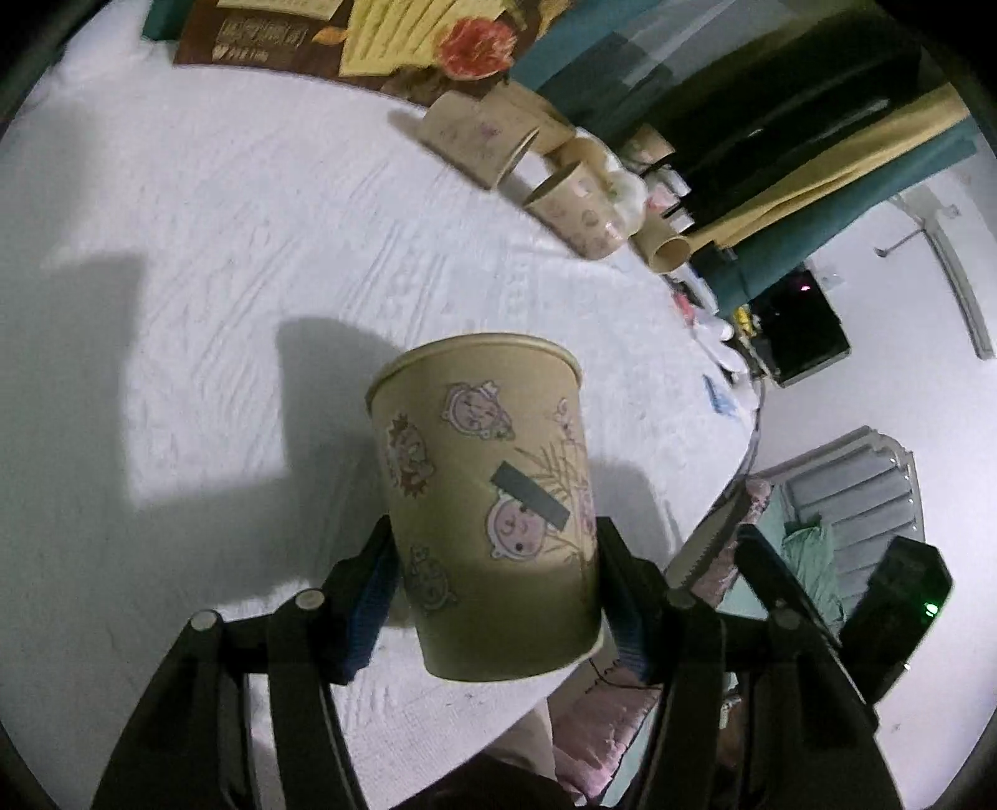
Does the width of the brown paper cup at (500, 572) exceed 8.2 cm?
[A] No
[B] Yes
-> [A] No
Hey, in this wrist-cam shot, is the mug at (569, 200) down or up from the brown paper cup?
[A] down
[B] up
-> [B] up
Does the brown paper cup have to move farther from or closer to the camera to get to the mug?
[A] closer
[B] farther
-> [B] farther
